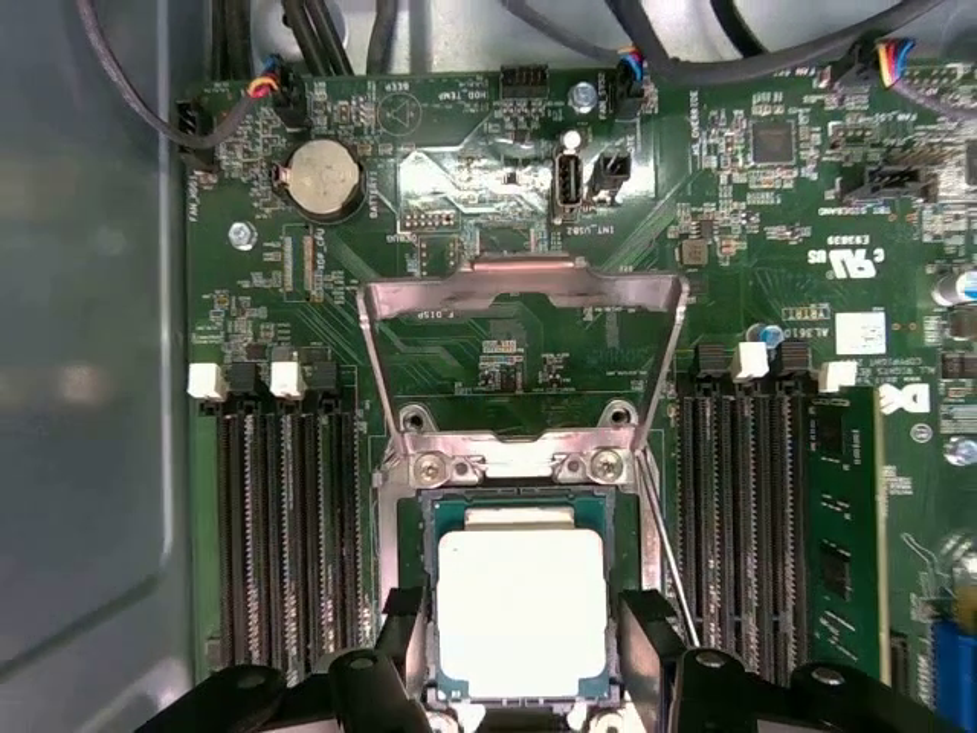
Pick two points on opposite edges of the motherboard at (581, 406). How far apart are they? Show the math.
Real size: about 16.9 cm
Edges: (580, 698), (583, 69)
Apparent size = sqrt((583 - 580)^2 + (698 - 69)^2) = 629 px
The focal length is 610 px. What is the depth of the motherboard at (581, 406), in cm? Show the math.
Depth = focal length * real size / apparent size = 610 * 16.9 / 629 = 16.4 cm
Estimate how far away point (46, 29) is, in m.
0.122
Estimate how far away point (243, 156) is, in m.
0.167
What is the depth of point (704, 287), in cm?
16.4
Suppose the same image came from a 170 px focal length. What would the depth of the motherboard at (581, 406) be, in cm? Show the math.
Depth = focal length * real size / apparent size = 170 * 16.9 / 629 = 4.6 cm
